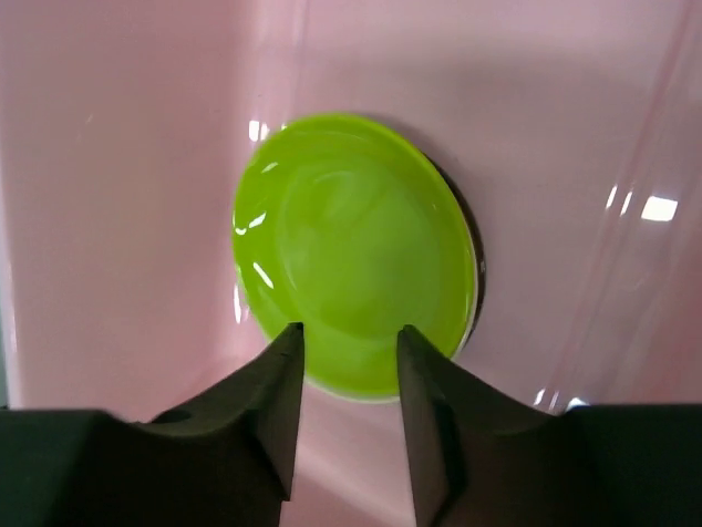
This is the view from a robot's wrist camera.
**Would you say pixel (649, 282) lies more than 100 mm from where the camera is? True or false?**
True

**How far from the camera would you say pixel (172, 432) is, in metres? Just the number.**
0.065

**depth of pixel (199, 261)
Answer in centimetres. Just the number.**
29.8

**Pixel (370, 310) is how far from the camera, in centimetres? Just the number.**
25.0

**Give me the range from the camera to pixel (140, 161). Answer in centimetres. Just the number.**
24.4

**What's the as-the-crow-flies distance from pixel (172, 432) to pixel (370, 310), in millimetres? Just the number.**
189

